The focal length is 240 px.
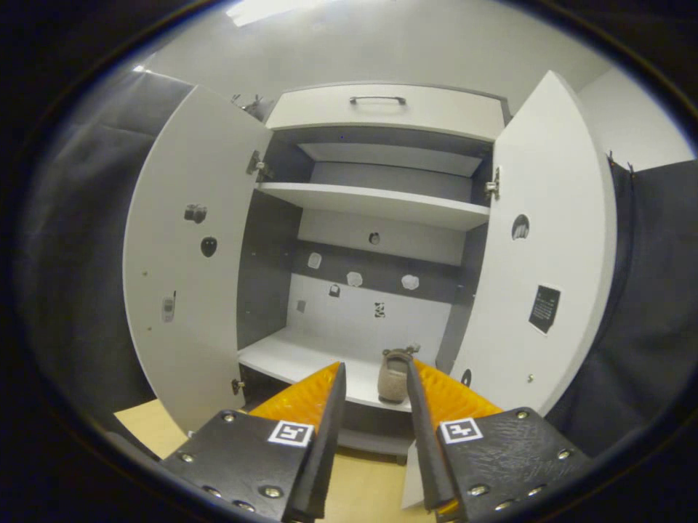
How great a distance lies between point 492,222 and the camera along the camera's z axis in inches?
12.34

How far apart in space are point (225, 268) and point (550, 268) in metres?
0.491

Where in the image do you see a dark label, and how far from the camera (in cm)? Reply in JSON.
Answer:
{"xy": [544, 308], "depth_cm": 13.8}

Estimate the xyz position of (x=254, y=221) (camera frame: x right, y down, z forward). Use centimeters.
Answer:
(-21.3, -10.2, 49.0)

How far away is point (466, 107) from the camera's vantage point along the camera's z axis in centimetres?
32.2

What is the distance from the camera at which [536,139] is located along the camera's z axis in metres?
0.161

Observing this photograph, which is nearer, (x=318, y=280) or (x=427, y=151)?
(x=427, y=151)

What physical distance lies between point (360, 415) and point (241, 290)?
1.604 feet

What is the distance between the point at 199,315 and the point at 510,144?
1.957ft

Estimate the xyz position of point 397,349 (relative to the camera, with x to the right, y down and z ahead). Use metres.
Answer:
(0.138, 0.296, 0.634)

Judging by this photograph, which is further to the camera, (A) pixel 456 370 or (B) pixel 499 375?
(A) pixel 456 370

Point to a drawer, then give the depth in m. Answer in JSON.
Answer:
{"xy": [381, 110], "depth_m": 0.367}

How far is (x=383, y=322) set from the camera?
659mm

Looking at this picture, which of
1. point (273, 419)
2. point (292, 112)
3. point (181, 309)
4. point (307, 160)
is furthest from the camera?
point (307, 160)

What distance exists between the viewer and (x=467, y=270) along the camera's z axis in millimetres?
497

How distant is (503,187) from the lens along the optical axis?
0.275 meters

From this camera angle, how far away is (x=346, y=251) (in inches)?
27.22

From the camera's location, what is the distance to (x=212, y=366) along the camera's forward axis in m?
0.380

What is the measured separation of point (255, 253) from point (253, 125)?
0.325 metres
